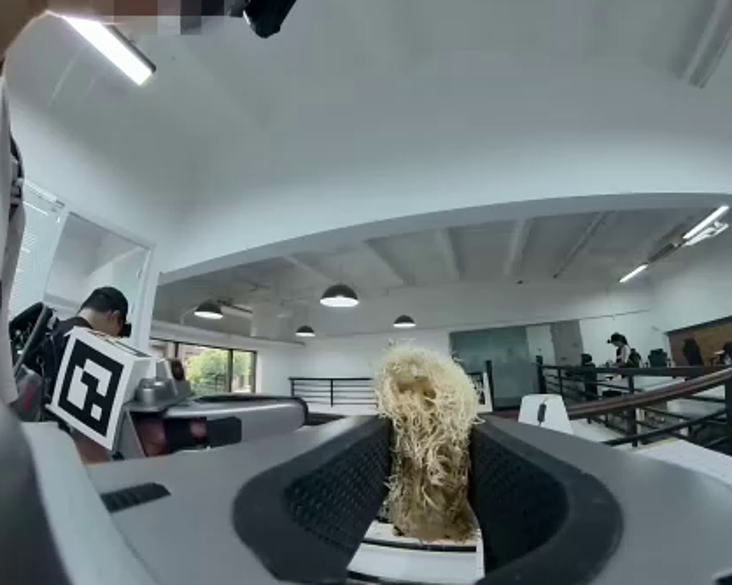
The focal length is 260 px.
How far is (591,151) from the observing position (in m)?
1.159

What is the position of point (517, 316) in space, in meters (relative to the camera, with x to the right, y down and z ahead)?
(3.365, 0.548, 5.273)

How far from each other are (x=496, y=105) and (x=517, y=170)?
618 mm

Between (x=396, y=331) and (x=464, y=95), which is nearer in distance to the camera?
(x=464, y=95)

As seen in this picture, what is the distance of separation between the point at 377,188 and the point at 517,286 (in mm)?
5054

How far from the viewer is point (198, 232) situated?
2346mm

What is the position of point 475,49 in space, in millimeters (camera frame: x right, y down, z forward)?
(780, -2032, 1599)

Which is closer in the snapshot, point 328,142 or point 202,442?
point 202,442

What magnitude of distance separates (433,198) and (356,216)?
19.45 inches

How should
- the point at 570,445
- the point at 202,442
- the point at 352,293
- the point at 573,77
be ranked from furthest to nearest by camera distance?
1. the point at 352,293
2. the point at 573,77
3. the point at 202,442
4. the point at 570,445

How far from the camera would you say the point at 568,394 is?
3.788 meters

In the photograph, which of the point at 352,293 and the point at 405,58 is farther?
the point at 352,293

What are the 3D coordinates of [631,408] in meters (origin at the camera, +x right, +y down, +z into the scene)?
(1.271, 0.605, 0.830)

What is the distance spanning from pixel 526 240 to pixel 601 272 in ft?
8.363

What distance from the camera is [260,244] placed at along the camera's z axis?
1951 mm

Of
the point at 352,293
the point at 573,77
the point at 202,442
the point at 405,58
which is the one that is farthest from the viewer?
the point at 352,293

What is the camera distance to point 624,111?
1100 mm

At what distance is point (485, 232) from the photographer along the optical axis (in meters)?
3.964

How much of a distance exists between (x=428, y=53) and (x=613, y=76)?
157.5 centimetres

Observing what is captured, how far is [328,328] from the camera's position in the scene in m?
6.745

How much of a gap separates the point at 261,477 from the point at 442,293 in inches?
242.63

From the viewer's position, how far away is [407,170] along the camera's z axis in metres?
1.600

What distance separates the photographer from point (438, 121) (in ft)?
5.275
